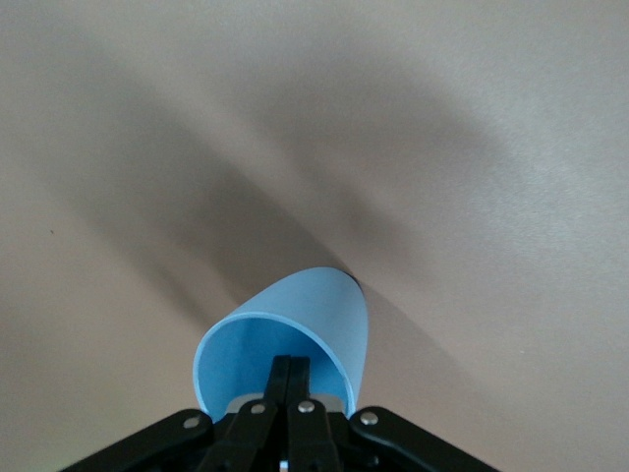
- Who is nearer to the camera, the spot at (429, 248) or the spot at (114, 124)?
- The spot at (429, 248) is in front.
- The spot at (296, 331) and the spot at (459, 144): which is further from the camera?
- I think the spot at (296, 331).
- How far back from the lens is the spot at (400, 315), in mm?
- It's roughly 249 millimetres from the lens.
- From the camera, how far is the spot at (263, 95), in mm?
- Around 243 millimetres.
